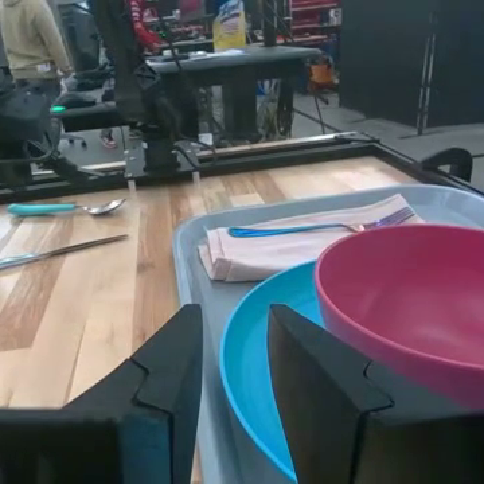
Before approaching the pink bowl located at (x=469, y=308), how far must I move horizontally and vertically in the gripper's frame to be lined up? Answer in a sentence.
The gripper should go 17.9 cm to the right and 8.9 cm down.
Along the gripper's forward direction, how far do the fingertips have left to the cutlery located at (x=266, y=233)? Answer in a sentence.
In the gripper's forward direction, the gap from the tips to the cutlery located at (x=266, y=233) measures 37.1 cm.
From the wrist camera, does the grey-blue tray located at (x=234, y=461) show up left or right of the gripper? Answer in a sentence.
To line up with the grey-blue tray, the gripper must shift right.
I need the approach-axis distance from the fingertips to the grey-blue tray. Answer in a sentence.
In the gripper's forward direction, the gap from the tips to the grey-blue tray measures 8.9 cm.
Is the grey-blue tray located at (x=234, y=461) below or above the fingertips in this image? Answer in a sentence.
The grey-blue tray located at (x=234, y=461) appears below the fingertips in the image.
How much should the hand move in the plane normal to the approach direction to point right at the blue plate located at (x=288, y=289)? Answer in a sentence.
Move the gripper 6.8 cm to the right and 10.5 cm down.
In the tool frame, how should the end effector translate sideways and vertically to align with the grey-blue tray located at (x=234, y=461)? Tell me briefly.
Move 1.3 cm to the right and 14.3 cm down.
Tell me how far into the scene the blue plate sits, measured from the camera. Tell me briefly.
The blue plate sits 36.0 cm from the camera.
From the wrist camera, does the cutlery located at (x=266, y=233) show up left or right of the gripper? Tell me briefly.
The cutlery located at (x=266, y=233) lies to the gripper's right.
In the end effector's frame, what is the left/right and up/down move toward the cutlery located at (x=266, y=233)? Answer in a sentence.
The gripper should go 7.3 cm to the right and 10.5 cm down.
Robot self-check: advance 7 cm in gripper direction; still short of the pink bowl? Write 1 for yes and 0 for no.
1
